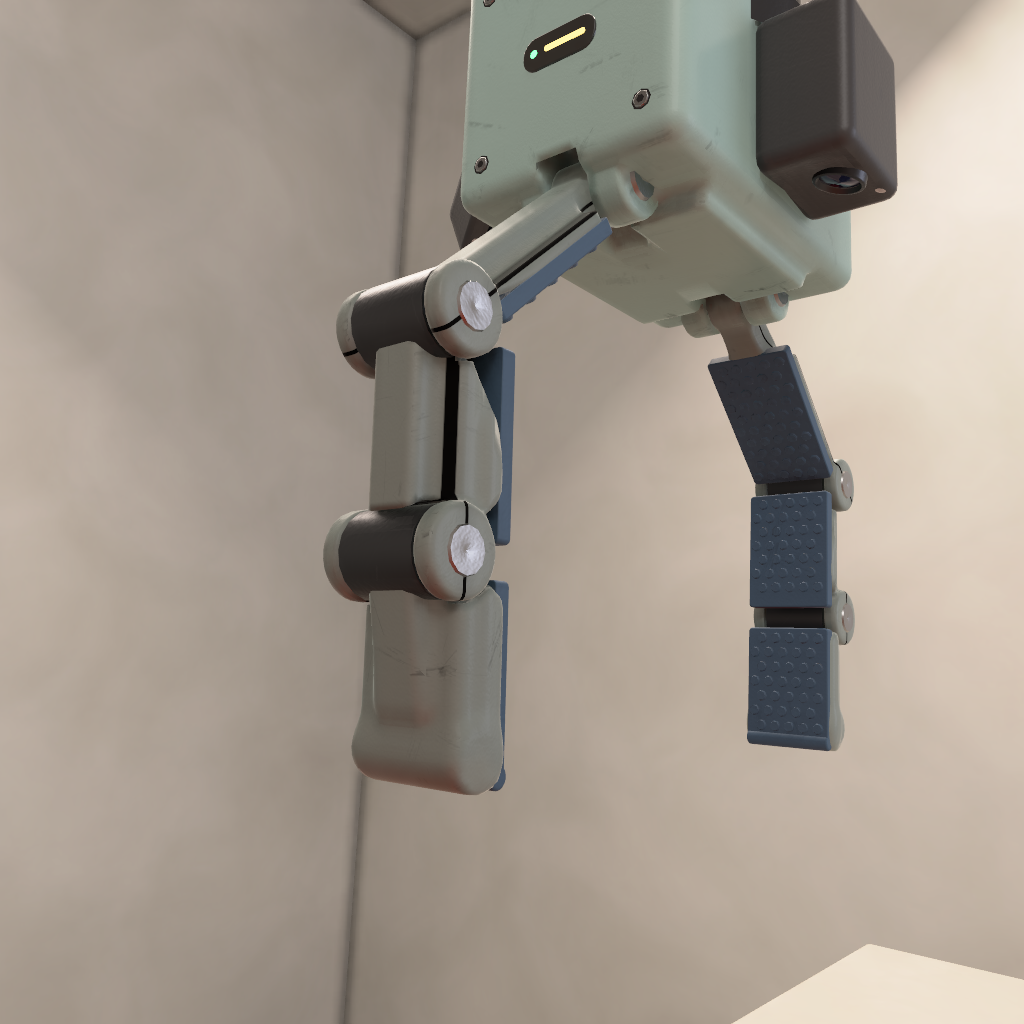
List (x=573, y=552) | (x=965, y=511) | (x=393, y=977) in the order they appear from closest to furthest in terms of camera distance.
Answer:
(x=965, y=511) < (x=573, y=552) < (x=393, y=977)

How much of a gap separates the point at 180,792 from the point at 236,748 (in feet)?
0.497

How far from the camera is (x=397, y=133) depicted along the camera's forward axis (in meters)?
2.532

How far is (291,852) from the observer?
2.122 metres

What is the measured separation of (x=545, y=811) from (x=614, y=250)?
72.54 inches

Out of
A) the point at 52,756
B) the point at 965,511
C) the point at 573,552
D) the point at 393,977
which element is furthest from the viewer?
the point at 393,977

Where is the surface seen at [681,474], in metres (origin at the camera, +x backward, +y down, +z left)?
(-1.841, -0.075, -0.339)

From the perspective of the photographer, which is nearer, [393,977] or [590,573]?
[590,573]

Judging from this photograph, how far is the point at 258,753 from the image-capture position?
2.070m

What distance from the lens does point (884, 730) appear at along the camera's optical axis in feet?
4.985

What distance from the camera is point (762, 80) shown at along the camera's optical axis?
0.201m

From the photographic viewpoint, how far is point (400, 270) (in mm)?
2500

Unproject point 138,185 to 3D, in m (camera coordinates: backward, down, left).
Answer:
(-1.931, -0.686, 0.784)

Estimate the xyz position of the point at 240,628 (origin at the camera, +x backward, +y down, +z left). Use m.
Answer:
(-2.054, 0.260, 0.606)

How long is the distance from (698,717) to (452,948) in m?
0.806

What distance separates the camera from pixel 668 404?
6.186 ft

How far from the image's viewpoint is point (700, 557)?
178.5cm

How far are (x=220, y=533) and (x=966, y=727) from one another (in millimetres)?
1506

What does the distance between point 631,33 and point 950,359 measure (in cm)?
154.1

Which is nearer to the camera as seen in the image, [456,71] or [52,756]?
[52,756]

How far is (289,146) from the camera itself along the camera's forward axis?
88.29 inches

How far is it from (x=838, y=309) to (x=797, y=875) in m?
1.005
